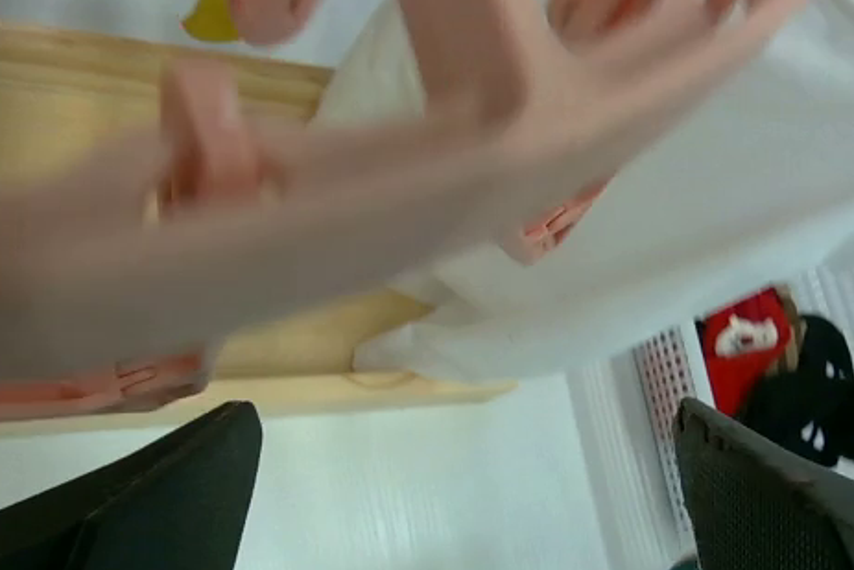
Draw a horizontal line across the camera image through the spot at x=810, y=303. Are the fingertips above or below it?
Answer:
Below.
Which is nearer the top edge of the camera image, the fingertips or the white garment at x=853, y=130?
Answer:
The white garment at x=853, y=130.
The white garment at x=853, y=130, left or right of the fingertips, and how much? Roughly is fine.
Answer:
Right 0.14 meters.
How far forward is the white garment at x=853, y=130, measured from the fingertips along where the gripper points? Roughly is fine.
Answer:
About 0.13 meters.
